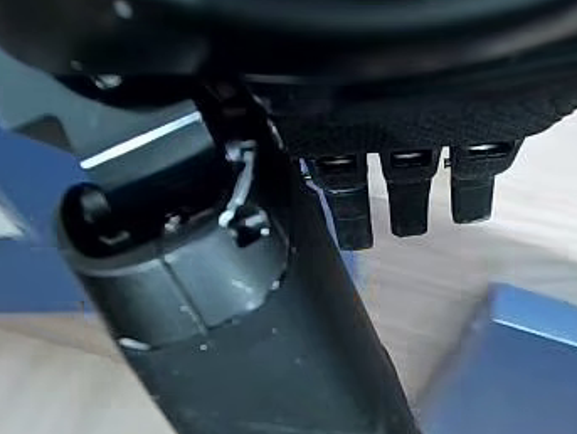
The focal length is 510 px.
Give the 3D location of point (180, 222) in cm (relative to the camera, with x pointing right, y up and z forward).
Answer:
(-1.3, -0.1, 6.5)

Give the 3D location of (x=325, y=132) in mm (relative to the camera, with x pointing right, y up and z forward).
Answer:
(5, 11, 72)

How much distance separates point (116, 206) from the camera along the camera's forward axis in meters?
0.067

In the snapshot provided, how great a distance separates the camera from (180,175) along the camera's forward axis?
0.066 metres

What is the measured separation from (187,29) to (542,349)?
30.2 cm

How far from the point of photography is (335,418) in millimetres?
75

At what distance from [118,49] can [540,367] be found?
0.316 meters

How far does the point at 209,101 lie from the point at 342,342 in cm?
3.8

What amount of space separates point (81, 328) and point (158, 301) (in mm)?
440

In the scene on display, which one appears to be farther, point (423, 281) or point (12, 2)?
point (423, 281)

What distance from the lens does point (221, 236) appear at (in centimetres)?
6.4

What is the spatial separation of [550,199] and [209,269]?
10.12 inches

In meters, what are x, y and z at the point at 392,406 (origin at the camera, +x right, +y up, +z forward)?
(0.018, -0.033, 0.084)

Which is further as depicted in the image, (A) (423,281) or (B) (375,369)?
(A) (423,281)

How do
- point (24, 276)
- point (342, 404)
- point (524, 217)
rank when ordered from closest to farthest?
point (342, 404) < point (524, 217) < point (24, 276)

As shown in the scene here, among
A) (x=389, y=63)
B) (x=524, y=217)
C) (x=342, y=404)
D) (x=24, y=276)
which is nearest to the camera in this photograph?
(x=389, y=63)

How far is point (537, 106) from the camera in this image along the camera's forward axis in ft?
0.208

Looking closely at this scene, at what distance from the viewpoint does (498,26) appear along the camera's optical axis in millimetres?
48

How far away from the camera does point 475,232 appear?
0.292 meters

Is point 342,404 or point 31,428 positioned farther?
point 31,428

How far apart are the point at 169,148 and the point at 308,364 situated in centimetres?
3.4

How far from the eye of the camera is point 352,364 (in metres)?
0.076

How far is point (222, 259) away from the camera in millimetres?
65
